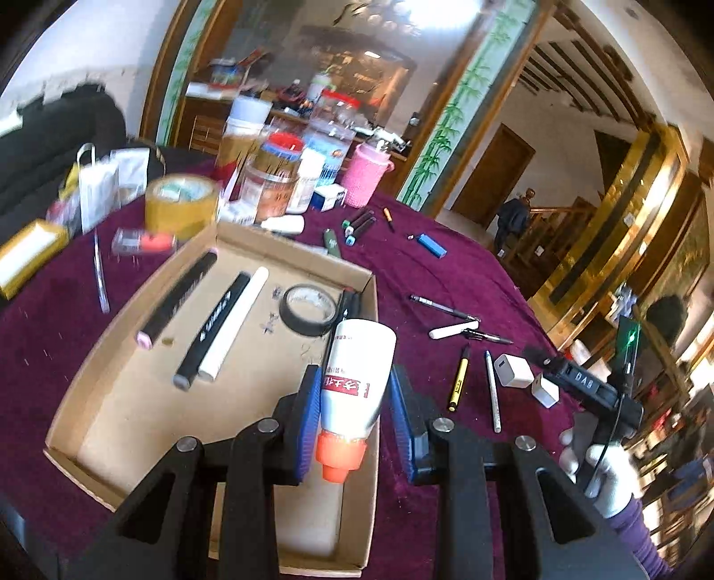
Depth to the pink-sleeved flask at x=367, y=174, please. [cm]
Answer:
approximately 55.3 centimetres
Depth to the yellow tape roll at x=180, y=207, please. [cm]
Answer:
approximately 26.9 centimetres
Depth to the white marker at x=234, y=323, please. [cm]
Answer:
approximately 22.4 centimetres
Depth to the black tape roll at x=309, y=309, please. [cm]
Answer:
approximately 29.2 centimetres
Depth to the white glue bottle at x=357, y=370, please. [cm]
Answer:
approximately 10.8 centimetres
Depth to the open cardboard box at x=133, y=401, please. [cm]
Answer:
approximately 14.5 centimetres
